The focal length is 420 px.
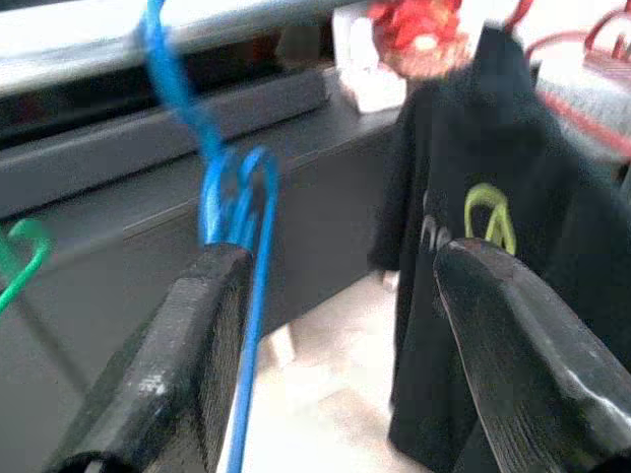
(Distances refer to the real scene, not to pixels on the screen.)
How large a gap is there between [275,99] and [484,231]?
56.7 cm

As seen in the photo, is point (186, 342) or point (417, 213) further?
point (417, 213)

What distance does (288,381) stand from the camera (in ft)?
3.15

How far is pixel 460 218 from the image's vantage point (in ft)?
1.24

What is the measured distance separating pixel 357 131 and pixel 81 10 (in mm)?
641

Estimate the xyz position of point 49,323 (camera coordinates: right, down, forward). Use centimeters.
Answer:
(-35.0, 11.4, 54.5)

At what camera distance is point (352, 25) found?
2.997ft

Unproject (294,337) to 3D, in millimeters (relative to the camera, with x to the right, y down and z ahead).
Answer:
(-54, 257, 1052)

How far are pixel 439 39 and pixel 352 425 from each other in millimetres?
866

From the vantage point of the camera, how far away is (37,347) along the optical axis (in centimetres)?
55.1

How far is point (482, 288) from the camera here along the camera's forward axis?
0.257 ft

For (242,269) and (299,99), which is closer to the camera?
(242,269)

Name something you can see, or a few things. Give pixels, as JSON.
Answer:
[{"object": "blue hanger", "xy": [232, 196]}]

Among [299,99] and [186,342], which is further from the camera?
[299,99]

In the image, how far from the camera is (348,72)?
88.8cm

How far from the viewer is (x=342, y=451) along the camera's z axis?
83.7 centimetres

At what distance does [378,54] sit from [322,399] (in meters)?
0.81

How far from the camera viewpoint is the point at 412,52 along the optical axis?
944 mm
